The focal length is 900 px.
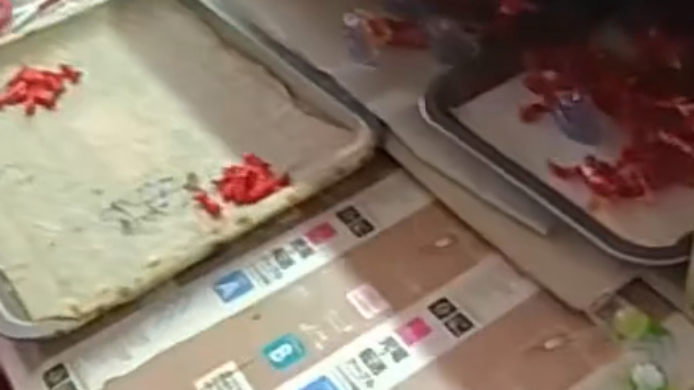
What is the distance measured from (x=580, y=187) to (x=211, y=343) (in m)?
0.230

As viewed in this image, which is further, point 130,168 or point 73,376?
point 130,168

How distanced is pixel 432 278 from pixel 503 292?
0.042 metres

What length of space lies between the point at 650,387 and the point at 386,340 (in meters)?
0.140

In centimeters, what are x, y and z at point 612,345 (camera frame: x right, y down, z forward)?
(14.1, 8.0, 47.1)

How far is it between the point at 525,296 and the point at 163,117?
308 millimetres

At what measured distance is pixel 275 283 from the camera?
0.533m

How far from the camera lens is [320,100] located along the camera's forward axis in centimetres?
63.2

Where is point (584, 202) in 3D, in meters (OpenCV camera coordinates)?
(0.138, 0.005, 0.517)

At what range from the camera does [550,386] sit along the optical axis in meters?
0.457

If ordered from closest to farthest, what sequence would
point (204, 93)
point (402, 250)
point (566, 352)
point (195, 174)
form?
1. point (566, 352)
2. point (402, 250)
3. point (195, 174)
4. point (204, 93)

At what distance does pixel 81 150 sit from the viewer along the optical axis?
651 millimetres

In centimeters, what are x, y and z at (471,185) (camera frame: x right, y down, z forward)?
(7.7, -0.6, 55.1)

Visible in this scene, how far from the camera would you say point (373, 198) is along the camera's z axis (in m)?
0.571

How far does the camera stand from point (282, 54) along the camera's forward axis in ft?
2.222

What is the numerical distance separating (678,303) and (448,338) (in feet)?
0.411

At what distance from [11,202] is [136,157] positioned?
85 mm

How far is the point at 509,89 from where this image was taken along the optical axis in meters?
0.601

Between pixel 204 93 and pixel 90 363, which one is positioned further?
pixel 204 93

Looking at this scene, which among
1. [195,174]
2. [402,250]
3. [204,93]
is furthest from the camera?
[204,93]

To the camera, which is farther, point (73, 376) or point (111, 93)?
point (111, 93)

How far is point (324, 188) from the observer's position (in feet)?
1.830

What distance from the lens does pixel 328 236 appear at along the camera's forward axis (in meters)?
0.557
